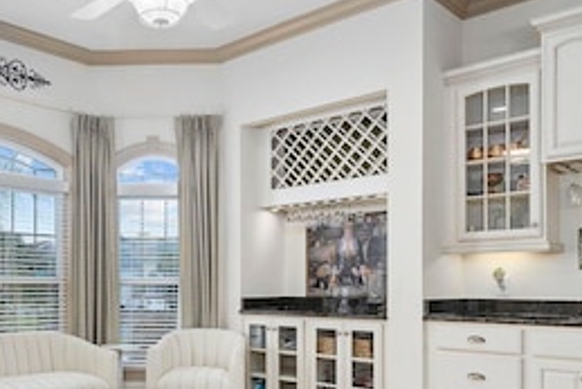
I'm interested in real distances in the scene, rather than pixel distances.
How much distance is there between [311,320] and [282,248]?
41.4 inches

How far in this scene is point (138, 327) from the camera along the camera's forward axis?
5.67 meters

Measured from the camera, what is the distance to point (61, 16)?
16.6ft

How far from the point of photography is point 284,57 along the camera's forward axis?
18.4 feet

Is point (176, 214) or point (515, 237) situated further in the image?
point (176, 214)

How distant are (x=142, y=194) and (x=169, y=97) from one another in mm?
883

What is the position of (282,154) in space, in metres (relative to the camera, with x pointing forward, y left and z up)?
(5.80, 0.12, 0.32)

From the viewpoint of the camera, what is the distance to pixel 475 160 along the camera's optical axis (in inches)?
196

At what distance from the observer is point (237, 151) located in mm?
5751

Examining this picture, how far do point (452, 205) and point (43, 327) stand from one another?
11.0 ft

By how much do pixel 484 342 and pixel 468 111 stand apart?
1.63 meters

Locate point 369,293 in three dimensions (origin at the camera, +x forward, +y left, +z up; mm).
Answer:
(5460, -600, -820)

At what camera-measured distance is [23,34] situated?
17.2 feet

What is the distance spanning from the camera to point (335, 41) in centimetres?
532

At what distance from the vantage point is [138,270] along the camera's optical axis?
225 inches

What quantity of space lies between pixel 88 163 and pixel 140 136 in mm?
562

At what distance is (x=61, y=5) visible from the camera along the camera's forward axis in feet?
16.0

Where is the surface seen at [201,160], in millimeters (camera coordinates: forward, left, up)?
(5750, 807, 280)

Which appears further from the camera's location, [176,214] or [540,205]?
[176,214]

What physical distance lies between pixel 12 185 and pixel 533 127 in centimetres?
382
